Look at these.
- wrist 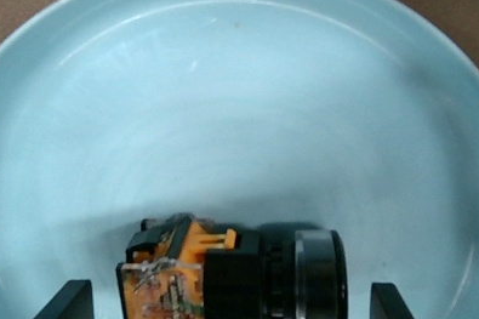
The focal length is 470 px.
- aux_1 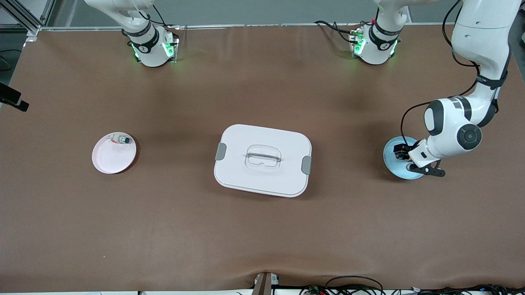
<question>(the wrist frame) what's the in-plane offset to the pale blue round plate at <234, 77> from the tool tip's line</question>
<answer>2 mm right, 80 mm up</answer>
